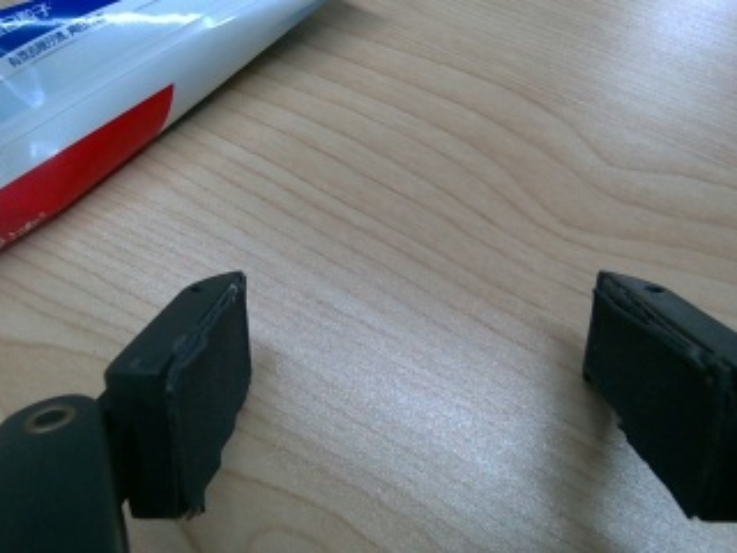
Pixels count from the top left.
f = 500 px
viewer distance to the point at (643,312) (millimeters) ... 75
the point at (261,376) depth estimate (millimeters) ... 107
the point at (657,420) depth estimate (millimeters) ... 71
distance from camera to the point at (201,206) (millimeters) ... 129
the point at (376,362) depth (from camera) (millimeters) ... 108
